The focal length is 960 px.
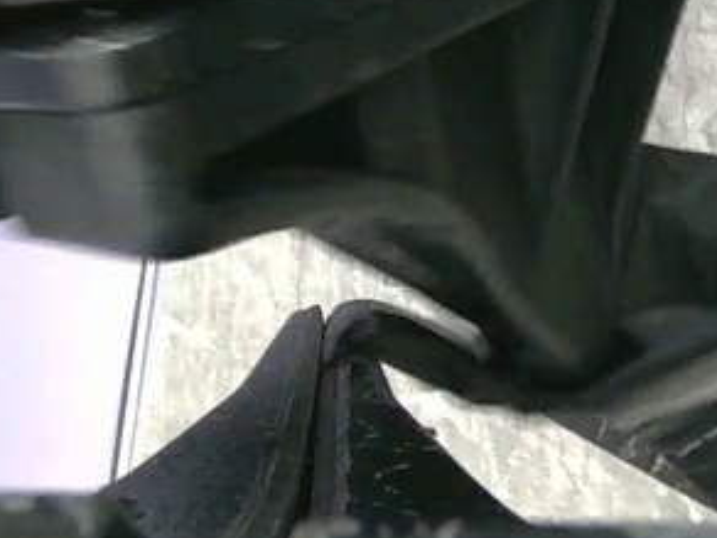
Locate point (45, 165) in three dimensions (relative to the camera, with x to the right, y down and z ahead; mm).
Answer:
(-22, -7, 68)

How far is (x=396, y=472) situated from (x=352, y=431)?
12 millimetres

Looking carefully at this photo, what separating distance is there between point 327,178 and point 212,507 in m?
0.03

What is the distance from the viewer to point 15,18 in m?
0.07

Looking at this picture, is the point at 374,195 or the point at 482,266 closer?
the point at 374,195

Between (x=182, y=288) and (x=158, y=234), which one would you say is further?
(x=182, y=288)

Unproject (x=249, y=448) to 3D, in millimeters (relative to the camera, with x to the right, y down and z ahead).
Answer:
(-11, 17, 94)

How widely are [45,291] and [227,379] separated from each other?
0.15m

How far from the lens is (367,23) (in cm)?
7.8

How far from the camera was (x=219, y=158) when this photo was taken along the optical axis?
0.234 feet

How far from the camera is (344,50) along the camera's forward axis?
0.08 m

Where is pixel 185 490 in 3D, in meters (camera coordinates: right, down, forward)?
(-0.015, 0.019, 0.083)

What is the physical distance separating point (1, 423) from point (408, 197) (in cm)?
62.6

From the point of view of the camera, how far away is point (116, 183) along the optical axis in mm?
65

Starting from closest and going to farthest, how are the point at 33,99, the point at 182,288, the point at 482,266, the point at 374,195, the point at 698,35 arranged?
the point at 33,99 < the point at 374,195 < the point at 482,266 < the point at 698,35 < the point at 182,288

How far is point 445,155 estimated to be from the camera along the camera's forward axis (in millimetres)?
106

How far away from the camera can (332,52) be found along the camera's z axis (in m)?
0.07

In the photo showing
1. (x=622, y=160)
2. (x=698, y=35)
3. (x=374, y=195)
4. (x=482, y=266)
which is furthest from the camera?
(x=698, y=35)

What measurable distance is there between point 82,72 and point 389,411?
0.06 meters

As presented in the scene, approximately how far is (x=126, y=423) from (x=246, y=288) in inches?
6.28

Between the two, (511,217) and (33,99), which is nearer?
(33,99)

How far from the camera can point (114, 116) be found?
6.2 cm

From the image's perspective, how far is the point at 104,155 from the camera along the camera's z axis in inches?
2.52
